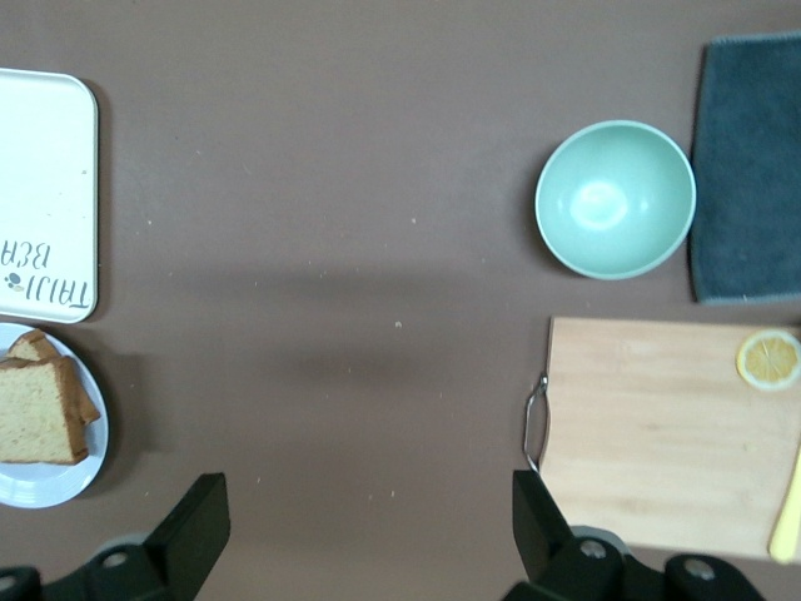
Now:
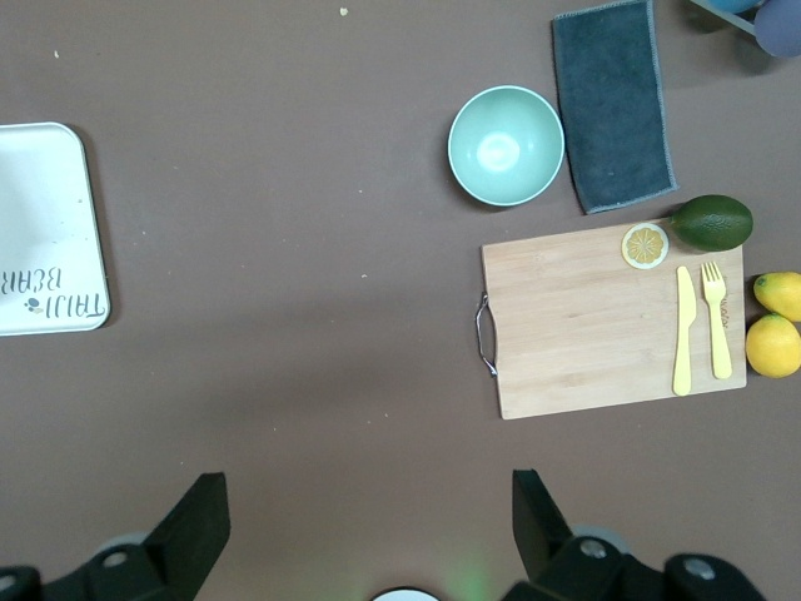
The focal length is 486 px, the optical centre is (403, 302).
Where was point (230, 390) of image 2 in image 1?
[216, 424]
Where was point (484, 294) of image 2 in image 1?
[544, 378]
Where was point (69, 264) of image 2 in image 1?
[60, 243]
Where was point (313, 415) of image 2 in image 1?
[306, 475]
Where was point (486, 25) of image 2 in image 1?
[616, 38]
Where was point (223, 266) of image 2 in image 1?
[233, 279]
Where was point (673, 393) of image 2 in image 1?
[768, 555]
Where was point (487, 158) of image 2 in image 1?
[583, 210]
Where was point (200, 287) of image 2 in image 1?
[202, 298]
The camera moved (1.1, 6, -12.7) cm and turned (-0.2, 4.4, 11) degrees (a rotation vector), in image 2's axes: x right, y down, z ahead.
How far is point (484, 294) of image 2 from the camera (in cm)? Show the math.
In image 1: (544, 378)
Lens distortion: small
Without the rotation = (544, 378) rotated by (0.2, -4.4, -11) degrees = (516, 351)
Disparity in y = 351 - 294 = 57 px
Pixels from centre = 351 - 302 = 49 px
Depth = (focal length × move down - pixels from centre × move ahead) / disparity = (486 × 6 - 49 × (-12.7)) / 57 = (2916 - (-622.3)) / 57 = 3538.3 / 57 = 62.1 cm
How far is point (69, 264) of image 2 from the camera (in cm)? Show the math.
In image 1: (60, 243)
Lens distortion: small
Without the rotation = (60, 243) rotated by (0.2, -4.4, -11) degrees = (-5, 312)
Disparity in x = -5 - 69 = -74 px
Pixels from centre = -5 - 403 = -408 px
Depth = (focal length × move right - pixels from centre × move ahead) / disparity = (486 × 1.1 - (-408) × (-12.7)) / (-74) = (534.6 - 5181.6) / (-74) = -4647 / (-74) = 62.8 cm
